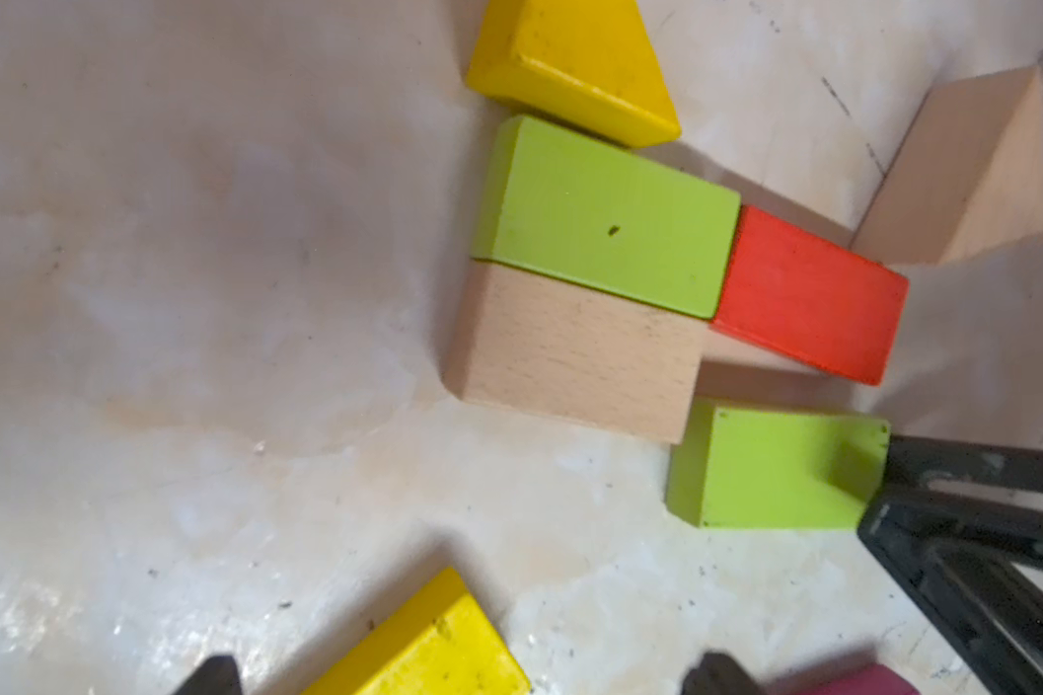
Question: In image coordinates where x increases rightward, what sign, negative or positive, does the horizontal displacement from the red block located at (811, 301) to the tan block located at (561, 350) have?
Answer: Negative.

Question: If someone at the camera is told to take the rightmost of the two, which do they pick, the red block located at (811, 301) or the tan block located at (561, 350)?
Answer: The red block.

